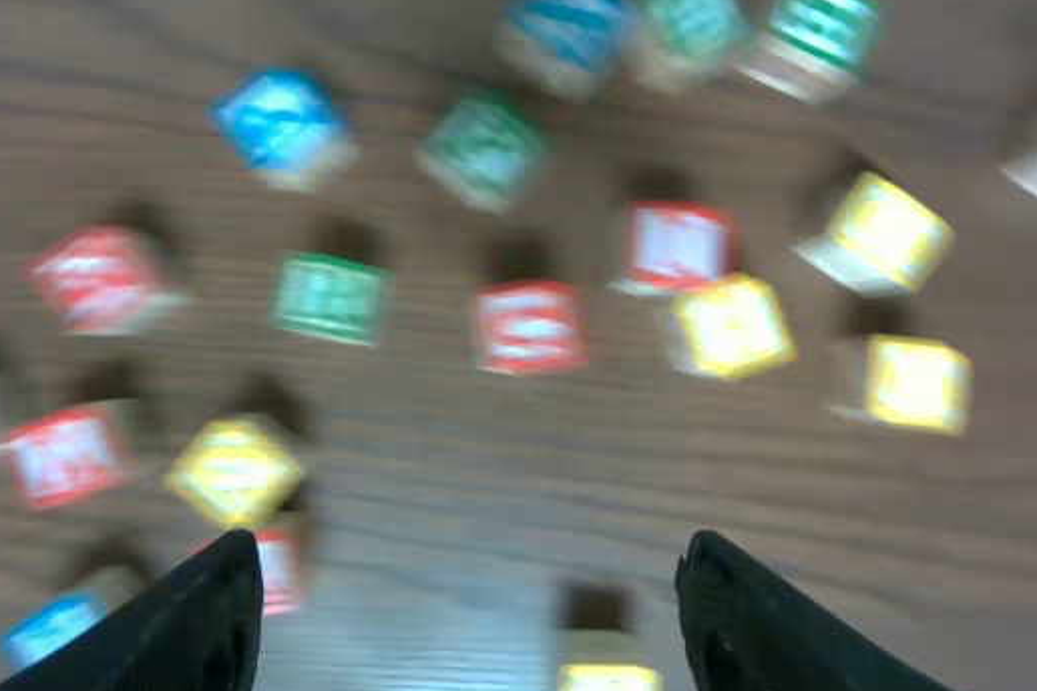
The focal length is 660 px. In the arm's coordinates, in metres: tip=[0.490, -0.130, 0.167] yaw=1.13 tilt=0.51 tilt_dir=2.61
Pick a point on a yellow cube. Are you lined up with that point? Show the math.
Yellow cube: pixel (234, 475)
Where the gripper would land: (442, 443)
Gap right in the picture ≈ -0.074 m
Gap up in the picture ≈ -0.009 m
Picture right, in the arm's axes = (cos(yaw), sin(yaw)) = (cos(1.13), sin(1.13)) = (0.427, 0.904)
Picture up, in the arm's axes = (-sin(yaw), cos(yaw)) = (-0.904, 0.427)
Move = gap right * picture right + gap up * picture up = -0.074 * (0.427, 0.904) + (-0.009) * (-0.904, 0.427) = (-0.023, -0.071) m
New position = tip + move = (0.490, -0.130) + (-0.023, -0.071) = (0.467, -0.201) m
Length of the move = sqrt((-0.023)^2 + (-0.071)^2) = 0.075 m
Lined up (within 0.02 m)? 0.075 >= 0.02, so no
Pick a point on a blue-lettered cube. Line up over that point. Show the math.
Blue-lettered cube: pixel (569, 19)
Where the gripper would land: (442, 443)
Gap right in the picture ≈ 0.045 m
Gap up in the picture ≈ 0.158 m
Picture right, in the arm's axes = (cos(yaw), sin(yaw)) = (cos(1.13), sin(1.13)) = (0.427, 0.904)
Picture up, in the arm's axes = (-sin(yaw), cos(yaw)) = (-0.904, 0.427)
Move = gap right * picture right + gap up * picture up = 0.045 * (0.427, 0.904) + 0.158 * (-0.904, 0.427) = (-0.124, 0.108) m
New position = tip + move = (0.490, -0.130) + (-0.124, 0.108) = (0.366, -0.022) m
Length of the move = sqrt((-0.124)^2 + 0.108^2) = 0.164 m
Lined up already (within 0.02 m)? 0.164 >= 0.02, so no
